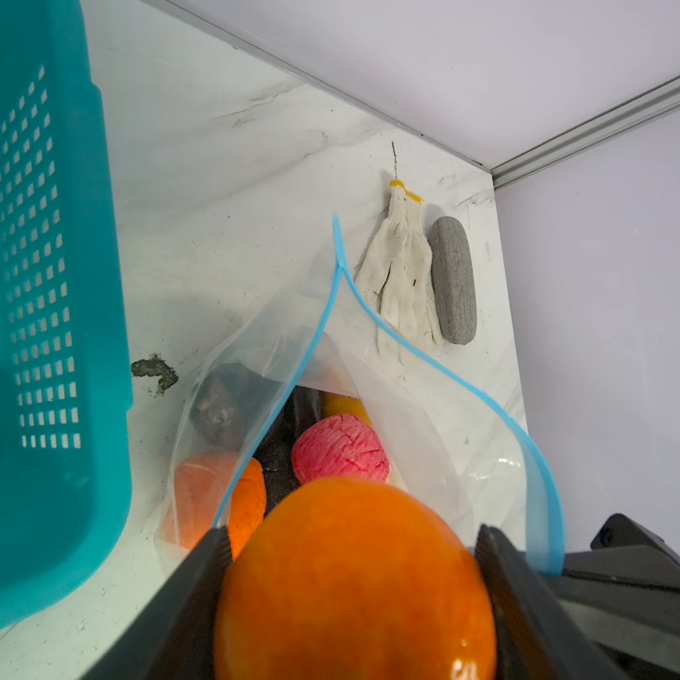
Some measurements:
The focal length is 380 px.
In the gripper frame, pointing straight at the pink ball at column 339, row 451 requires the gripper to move down.
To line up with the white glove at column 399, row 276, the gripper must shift right.
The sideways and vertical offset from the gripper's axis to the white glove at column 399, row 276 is 0.058 m to the right and 0.058 m down.
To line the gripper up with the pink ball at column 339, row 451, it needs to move 0.008 m to the left.
